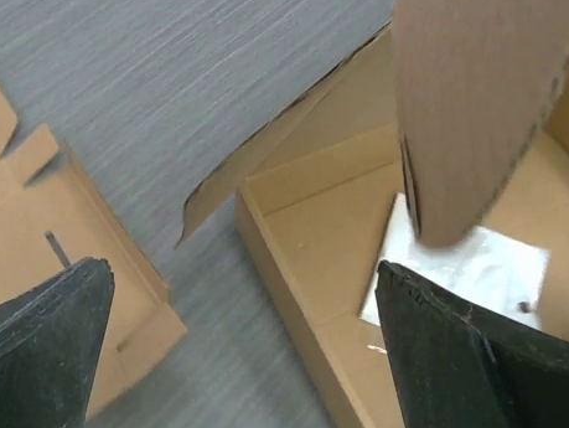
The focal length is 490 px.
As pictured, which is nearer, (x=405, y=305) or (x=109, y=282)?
(x=405, y=305)

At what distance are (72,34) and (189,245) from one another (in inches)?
8.01

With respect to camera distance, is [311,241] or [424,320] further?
[311,241]

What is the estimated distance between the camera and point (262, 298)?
304 millimetres

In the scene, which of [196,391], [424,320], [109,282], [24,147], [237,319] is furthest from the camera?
[24,147]

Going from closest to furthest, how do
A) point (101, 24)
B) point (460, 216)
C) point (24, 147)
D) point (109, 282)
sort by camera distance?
1. point (460, 216)
2. point (109, 282)
3. point (24, 147)
4. point (101, 24)

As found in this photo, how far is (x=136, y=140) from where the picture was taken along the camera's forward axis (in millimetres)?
340

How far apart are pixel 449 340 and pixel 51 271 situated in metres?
0.261

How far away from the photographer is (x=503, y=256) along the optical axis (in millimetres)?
335

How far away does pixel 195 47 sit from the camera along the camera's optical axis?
382 millimetres

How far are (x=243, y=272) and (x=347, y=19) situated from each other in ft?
0.786

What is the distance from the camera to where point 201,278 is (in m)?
0.304

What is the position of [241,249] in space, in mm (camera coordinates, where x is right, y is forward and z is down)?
(-29, 316, 23)

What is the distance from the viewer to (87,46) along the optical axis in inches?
14.56

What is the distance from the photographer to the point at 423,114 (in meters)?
0.073

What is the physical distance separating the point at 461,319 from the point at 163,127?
0.291 meters

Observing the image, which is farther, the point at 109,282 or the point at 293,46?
the point at 293,46

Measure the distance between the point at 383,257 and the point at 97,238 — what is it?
0.185 meters

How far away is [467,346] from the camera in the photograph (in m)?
0.091

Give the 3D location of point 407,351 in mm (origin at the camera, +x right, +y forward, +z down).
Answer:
(31, 124, 34)

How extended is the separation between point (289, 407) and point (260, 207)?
0.398ft

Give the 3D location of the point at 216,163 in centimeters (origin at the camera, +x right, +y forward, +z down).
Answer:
(-4.8, 34.1, -3.6)

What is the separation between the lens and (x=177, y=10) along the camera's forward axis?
39.6 cm
